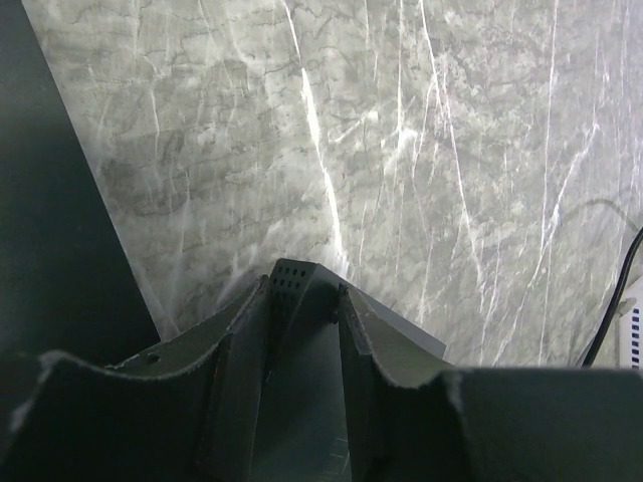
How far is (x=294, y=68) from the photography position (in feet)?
0.541

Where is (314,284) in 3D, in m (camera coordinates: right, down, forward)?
(-0.002, 0.015, 0.147)

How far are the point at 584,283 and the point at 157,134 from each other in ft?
1.448

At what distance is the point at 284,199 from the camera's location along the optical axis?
0.164 m

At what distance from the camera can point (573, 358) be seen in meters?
0.399

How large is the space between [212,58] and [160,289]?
8.4cm

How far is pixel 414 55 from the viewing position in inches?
8.46

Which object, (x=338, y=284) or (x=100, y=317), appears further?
(x=338, y=284)

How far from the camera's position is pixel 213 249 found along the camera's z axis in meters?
0.145

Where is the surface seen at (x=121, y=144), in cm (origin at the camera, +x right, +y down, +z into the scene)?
(-6.3, -3.1, 12.4)

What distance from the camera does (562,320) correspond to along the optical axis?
0.374 m

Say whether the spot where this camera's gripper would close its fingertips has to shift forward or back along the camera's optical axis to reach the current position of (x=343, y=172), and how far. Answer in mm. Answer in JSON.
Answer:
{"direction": "forward", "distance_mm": 35}

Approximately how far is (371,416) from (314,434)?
0.097m

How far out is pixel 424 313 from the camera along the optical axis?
0.231 m

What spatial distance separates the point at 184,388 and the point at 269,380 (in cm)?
7.7

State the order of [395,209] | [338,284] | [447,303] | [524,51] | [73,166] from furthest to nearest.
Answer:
[524,51]
[447,303]
[395,209]
[338,284]
[73,166]

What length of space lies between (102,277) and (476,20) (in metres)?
0.269

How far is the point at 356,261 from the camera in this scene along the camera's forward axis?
193 mm

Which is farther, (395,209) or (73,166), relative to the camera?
(395,209)

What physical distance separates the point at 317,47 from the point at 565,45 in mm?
300

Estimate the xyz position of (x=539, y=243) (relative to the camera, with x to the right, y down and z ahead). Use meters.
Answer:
(0.186, 0.000, 0.332)

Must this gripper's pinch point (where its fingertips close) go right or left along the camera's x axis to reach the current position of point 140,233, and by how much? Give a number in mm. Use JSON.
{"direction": "left", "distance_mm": 53}

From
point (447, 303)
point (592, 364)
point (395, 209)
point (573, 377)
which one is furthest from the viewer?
point (592, 364)

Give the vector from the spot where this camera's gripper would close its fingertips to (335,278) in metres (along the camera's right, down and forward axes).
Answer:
(0.012, -0.004, 0.005)

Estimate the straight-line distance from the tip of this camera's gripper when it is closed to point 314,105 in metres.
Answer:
0.081

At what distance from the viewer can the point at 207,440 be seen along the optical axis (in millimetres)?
72
